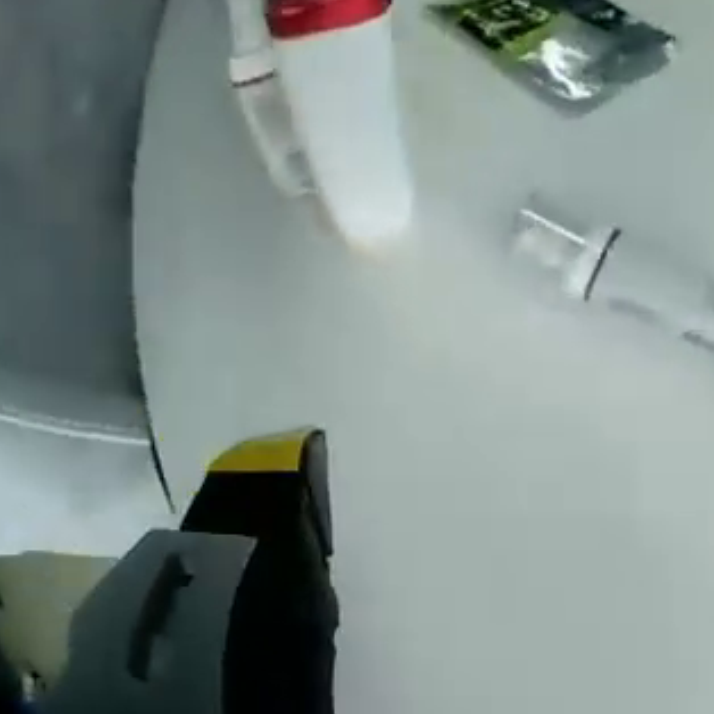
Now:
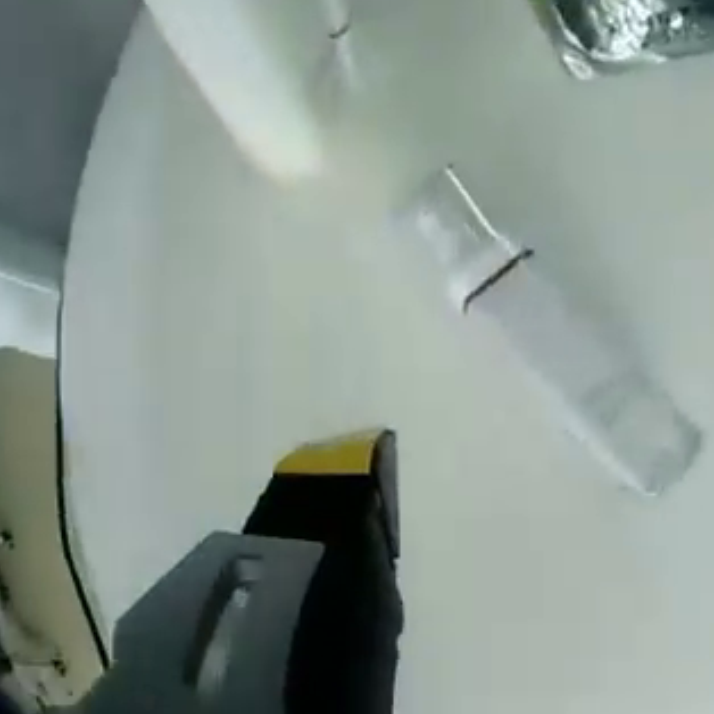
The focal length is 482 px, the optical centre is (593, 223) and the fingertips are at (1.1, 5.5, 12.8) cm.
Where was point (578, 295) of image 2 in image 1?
[659, 250]
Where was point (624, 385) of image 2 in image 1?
out of view
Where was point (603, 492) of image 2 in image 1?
out of view
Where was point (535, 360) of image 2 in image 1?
[657, 297]
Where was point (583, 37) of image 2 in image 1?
[560, 87]
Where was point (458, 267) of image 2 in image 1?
[570, 263]
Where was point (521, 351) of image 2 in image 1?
[644, 296]
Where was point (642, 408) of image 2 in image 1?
out of view
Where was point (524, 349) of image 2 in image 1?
[645, 293]
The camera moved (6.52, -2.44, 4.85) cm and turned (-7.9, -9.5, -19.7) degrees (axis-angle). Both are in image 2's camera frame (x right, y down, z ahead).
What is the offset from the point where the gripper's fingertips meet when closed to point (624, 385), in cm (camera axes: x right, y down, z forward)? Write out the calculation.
Match in image 1: out of view, so can't triangulate
Depth ≈ 13.5 cm
Right of the camera ≈ 0.9 cm
Down from the camera ≈ 4.7 cm
From the fingertips = (right, down, depth) - fingertips = (0.9, 4.7, 13.5) - (1.1, 5.5, 12.8) = (-0.2, -0.8, 0.7) cm
Would closing now pinch that exact spot? maybe
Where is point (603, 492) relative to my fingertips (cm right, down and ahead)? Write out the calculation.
Match in image 1: out of view, so can't triangulate
Depth ≈ 14.7 cm
Right of the camera ≈ 0.3 cm
Down from the camera ≈ 9.2 cm
From the fingertips = (right, down, depth) - fingertips = (0.3, 9.2, 14.7) - (1.1, 5.5, 12.8) = (-0.8, 3.7, 1.9) cm
Would closing now pinch that exact spot? no
